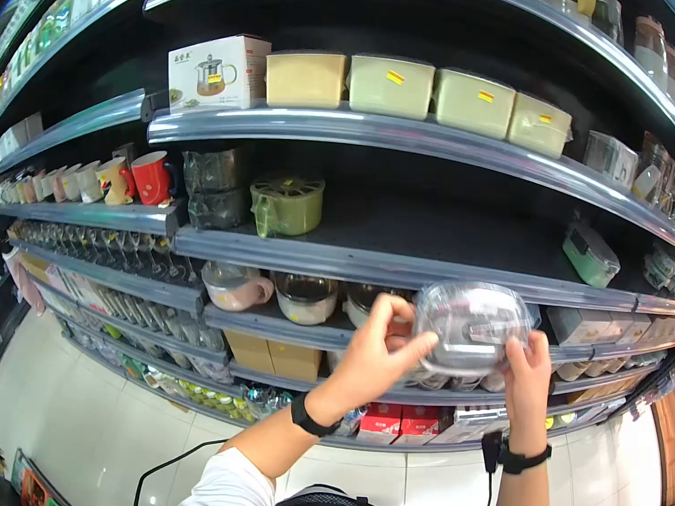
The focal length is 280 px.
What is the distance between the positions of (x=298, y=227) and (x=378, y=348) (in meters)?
0.292

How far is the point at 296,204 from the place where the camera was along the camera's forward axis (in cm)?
48.1

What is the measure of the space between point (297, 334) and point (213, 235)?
30.4 cm

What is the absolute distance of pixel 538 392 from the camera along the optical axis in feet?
0.808

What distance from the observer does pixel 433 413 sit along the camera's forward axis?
3.462ft

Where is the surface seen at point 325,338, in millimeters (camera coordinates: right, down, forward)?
(-29, 199, 624)

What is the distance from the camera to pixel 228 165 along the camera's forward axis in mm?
481

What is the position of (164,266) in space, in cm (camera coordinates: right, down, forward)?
(-51.9, 3.7, 71.2)

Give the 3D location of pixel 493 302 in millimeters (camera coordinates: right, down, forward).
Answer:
(191, 60, 297)

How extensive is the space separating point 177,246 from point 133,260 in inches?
14.04

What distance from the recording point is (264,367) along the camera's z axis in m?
0.810

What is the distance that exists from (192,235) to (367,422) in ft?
3.459

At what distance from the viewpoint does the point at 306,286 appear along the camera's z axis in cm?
65.4

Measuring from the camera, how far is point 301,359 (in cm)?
74.5

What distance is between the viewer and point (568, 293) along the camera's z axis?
459mm

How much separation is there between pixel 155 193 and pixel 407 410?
49.45 inches

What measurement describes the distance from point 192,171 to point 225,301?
1.064 feet

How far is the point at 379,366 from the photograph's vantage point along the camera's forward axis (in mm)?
274
